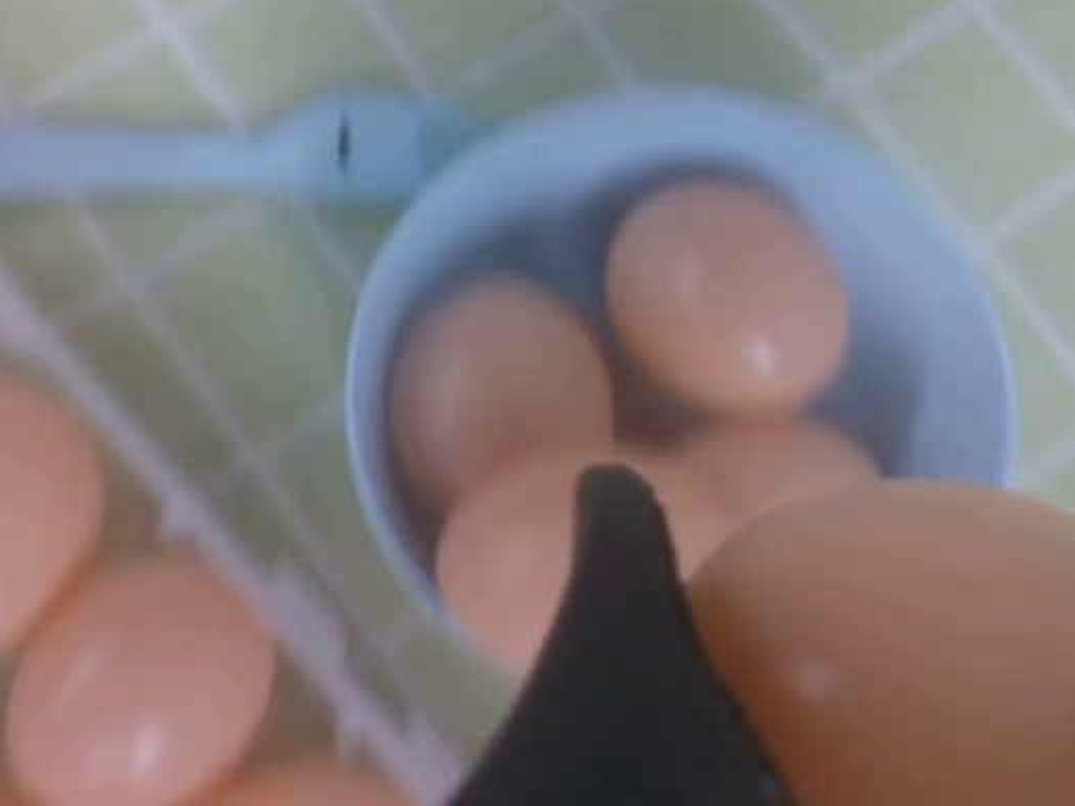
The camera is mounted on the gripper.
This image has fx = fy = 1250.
(1) Planning a pinch grasp on the egg at column 723, row 289: how wide is it? I need it in millimetres.
Solution: about 47 millimeters
(2) depth of the egg at column 723, row 289
I need it in millimetres.
Solution: about 240 millimeters
